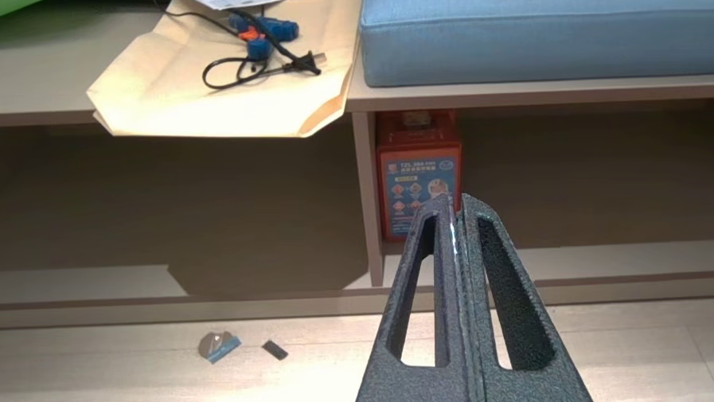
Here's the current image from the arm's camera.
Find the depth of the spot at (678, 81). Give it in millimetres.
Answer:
606 mm.
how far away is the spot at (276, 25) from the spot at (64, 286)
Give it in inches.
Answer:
22.8 in.
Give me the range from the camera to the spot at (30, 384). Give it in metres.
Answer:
0.862 m.
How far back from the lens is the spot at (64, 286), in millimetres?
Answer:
928 mm.
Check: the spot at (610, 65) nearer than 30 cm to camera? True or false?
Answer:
False.
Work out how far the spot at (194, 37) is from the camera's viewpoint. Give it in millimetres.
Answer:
771 mm.
